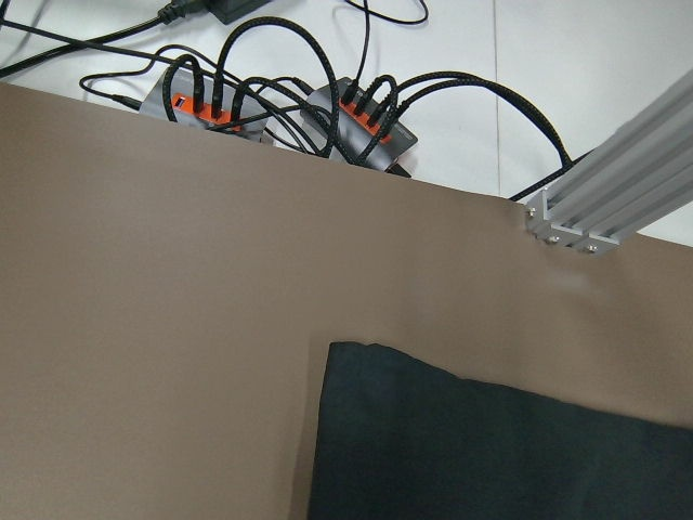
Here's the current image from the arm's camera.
The camera sees pixel 101,225 at a depth of 316 millimeters.
The estimated depth of pixel 624,351 from the camera is 381 millimeters.
From pixel 101,225 to pixel 244,311 it is 104 millimeters.
Looking through the camera, pixel 68,458 is about 263 millimeters away.
Checking pixel 62,341 against pixel 521,73, the farther from the camera turns out to be pixel 521,73.
The estimated depth of pixel 244,311 from the camera is 319 millimeters.
The 3D distance between pixel 68,458 and pixel 62,341 comes to 64 millimeters.
In camera coordinates, pixel 279,20 has a depth of 346 millimeters.
